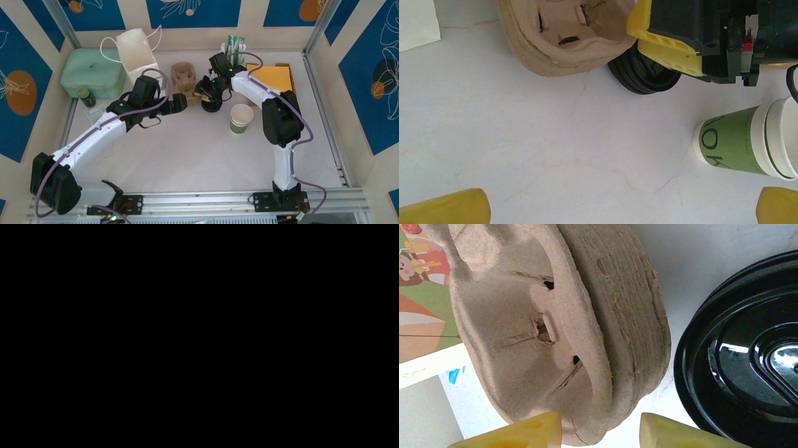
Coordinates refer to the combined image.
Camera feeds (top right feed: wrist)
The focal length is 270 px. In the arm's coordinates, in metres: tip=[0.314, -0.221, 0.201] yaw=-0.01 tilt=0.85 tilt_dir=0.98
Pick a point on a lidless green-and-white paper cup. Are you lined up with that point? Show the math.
Lidless green-and-white paper cup: pixel (754, 143)
Spot straight below the gripper: (517, 180)
Offset right in the picture ≈ 0.210 m
Offset up in the picture ≈ 0.033 m
Picture right, in the arm's axes = (cos(yaw), sin(yaw)) = (cos(-0.01), sin(-0.01)) = (1.000, -0.010)
Picture up, in the arm's axes = (-sin(yaw), cos(yaw)) = (0.010, 1.000)
Move = offset right · picture right + offset up · picture up = 0.210 · (1.000, -0.010) + 0.033 · (0.010, 1.000) = (0.210, 0.031) m
New position = tip + move = (0.314, -0.221) + (0.210, 0.031) = (0.524, -0.190) m
Distance to move = √(0.210² + 0.031²) = 0.212 m
Lined up (within 0.02 m)? 0.212 ≥ 0.02, so no
